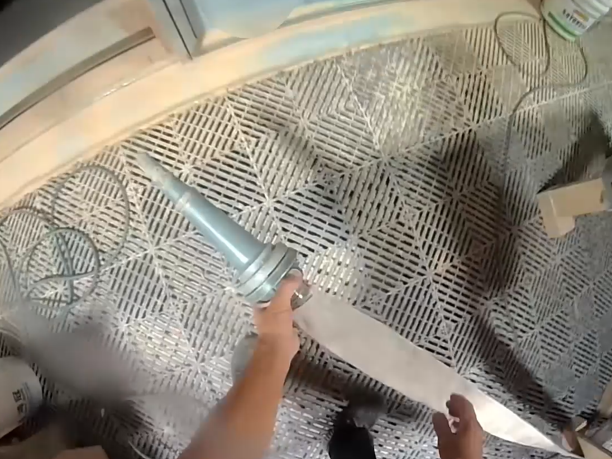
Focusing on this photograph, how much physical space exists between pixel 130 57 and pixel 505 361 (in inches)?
70.90

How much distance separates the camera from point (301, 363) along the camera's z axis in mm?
1002

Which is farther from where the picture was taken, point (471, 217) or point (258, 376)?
point (471, 217)

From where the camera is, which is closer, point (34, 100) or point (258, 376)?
point (258, 376)

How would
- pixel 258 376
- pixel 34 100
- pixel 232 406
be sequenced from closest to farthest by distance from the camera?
pixel 232 406 < pixel 258 376 < pixel 34 100

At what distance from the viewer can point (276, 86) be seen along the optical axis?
1052 mm

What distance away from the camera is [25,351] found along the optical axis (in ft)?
2.99

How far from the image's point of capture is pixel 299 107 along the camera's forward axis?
3.472ft

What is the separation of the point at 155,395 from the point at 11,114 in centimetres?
114.2

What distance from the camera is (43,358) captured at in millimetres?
924

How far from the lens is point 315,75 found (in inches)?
42.27

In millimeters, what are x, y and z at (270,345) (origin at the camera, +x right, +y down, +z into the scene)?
(-45, 155, 440)

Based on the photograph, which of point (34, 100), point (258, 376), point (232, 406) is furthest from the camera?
point (34, 100)

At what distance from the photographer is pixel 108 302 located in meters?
0.96

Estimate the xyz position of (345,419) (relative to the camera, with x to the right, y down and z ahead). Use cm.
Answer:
(13.7, 57.3, 92.9)

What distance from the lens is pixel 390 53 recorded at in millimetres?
1094

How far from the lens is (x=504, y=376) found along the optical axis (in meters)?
1.04

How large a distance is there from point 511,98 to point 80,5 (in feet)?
4.94

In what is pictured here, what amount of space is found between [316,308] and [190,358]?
2.136 feet

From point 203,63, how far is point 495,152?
1073mm

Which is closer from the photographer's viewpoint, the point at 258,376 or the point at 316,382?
the point at 258,376

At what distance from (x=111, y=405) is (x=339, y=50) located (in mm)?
1471

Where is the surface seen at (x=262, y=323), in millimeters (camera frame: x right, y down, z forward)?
(-60, 134, 473)
